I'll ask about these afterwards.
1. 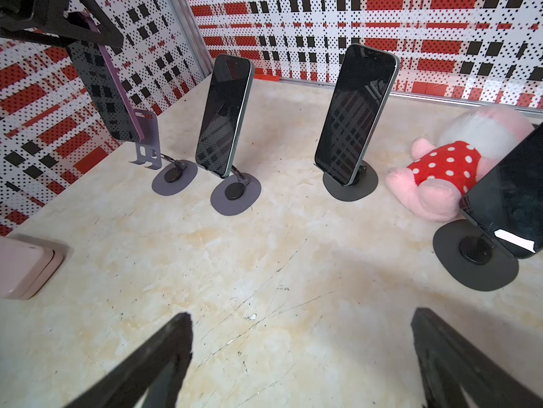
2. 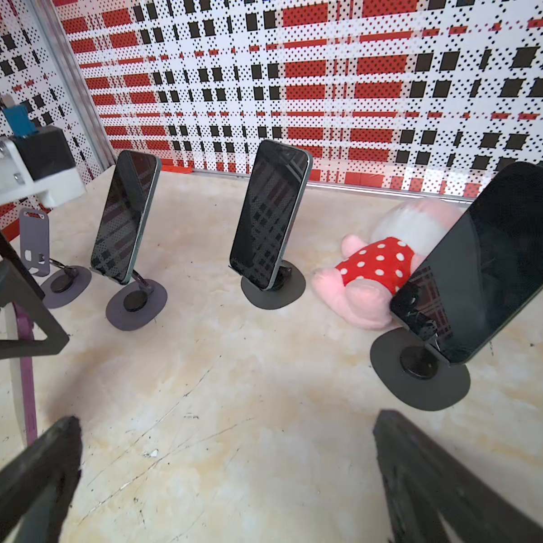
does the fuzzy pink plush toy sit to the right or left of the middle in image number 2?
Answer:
right
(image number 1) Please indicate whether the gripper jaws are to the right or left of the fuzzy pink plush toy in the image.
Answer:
left
